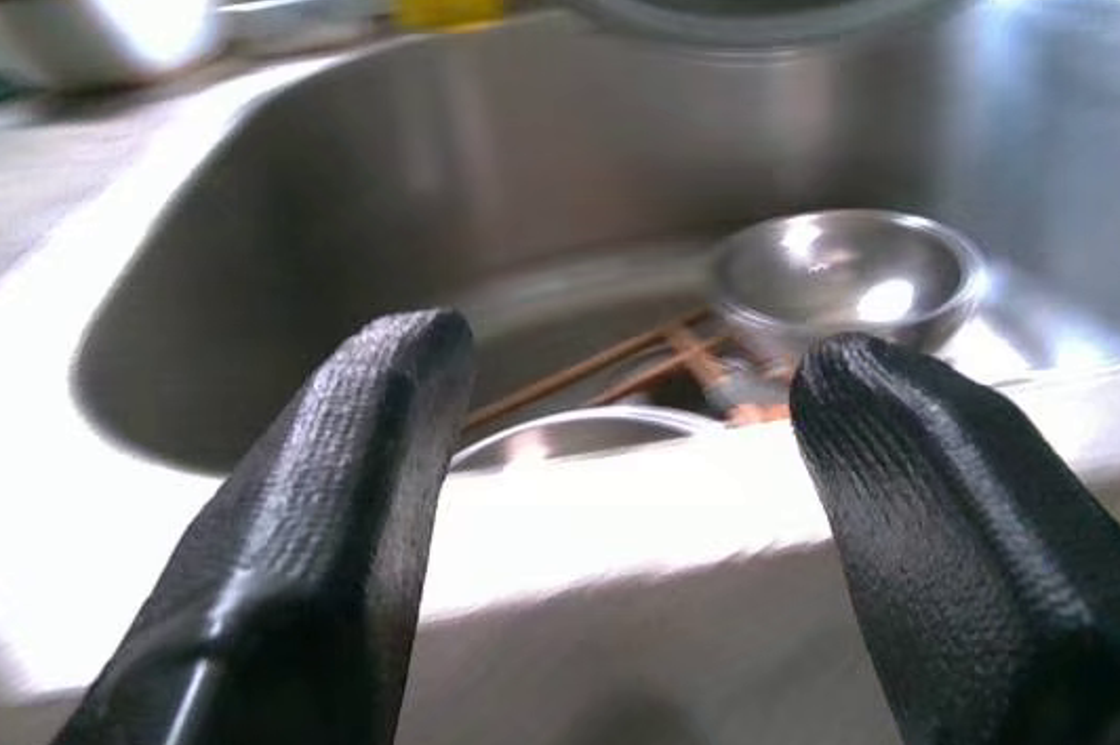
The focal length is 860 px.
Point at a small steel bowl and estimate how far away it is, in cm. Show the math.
Position in the image: (900, 278)
Endpoints: (711, 295), (984, 271)
Apparent size = sqrt((984 - 711)**2 + (295 - 271)**2) = 274 px
Actual size ~ 14.9 cm
Depth = focal length * actual size / apparent size = 860 * 14.9 / 274 = 46.8 cm
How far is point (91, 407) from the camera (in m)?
0.200
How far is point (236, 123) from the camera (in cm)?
40.6
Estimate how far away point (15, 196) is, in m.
0.341
